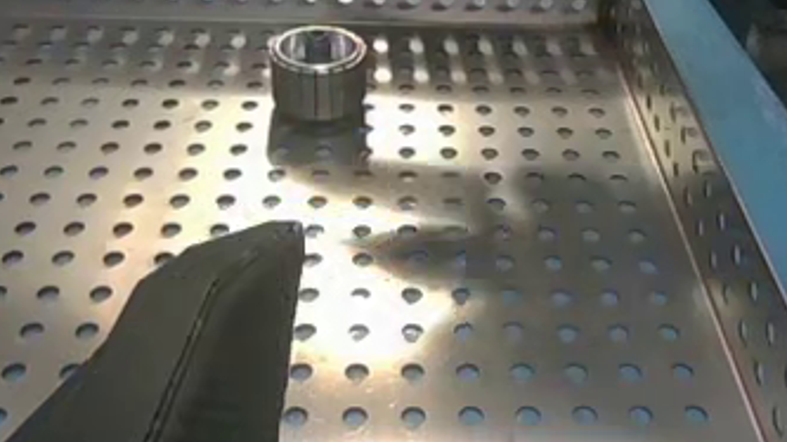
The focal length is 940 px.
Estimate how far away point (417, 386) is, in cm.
23.5
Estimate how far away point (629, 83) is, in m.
0.363
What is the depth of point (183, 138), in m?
0.322
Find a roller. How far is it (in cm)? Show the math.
Position in the image: (317, 74)
Edge pixels: (272, 75), (365, 75)
Size in pixels = 365 - 272 = 93 px
Physical size ≈ 3.3 cm
Depth = focal length · physical size / size in pixels = 940 · 3.3 / 93 = 33.4 cm
